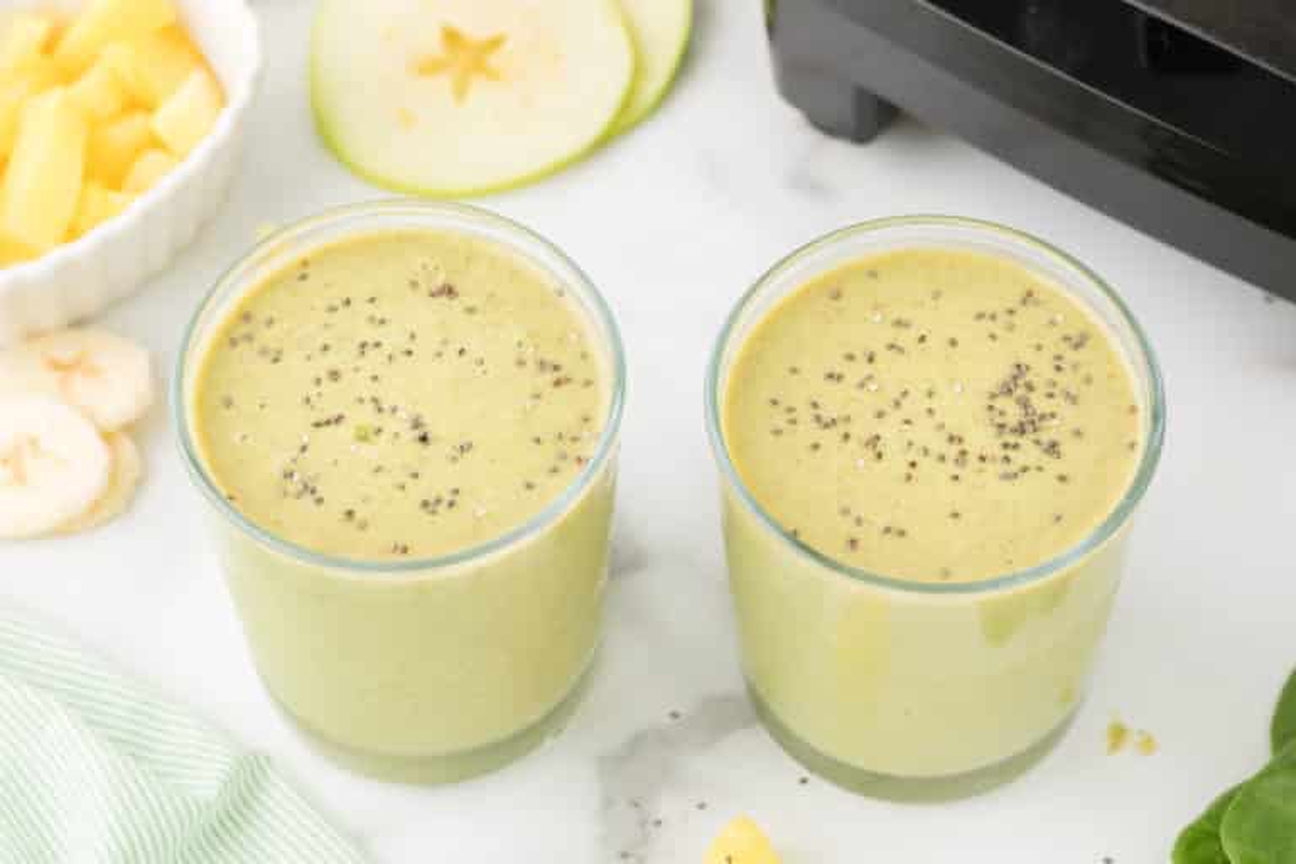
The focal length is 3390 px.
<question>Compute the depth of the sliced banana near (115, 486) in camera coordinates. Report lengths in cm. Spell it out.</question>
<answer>Seventy-two centimetres.</answer>
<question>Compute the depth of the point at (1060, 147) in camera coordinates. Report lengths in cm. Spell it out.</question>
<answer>Seventy-two centimetres.</answer>
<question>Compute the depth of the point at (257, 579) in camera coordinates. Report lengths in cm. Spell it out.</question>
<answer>Sixty-four centimetres.</answer>
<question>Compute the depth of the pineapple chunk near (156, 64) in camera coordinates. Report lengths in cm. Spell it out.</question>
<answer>Seventy-seven centimetres.</answer>
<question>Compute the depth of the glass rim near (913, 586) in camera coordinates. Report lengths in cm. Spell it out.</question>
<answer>Sixty-one centimetres.</answer>
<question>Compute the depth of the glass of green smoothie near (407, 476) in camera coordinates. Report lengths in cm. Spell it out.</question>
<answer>Sixty-three centimetres.</answer>
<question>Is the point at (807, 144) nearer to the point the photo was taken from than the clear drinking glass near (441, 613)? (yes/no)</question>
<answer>No.</answer>
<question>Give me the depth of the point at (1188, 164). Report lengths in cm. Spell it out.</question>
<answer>Seventy centimetres.</answer>
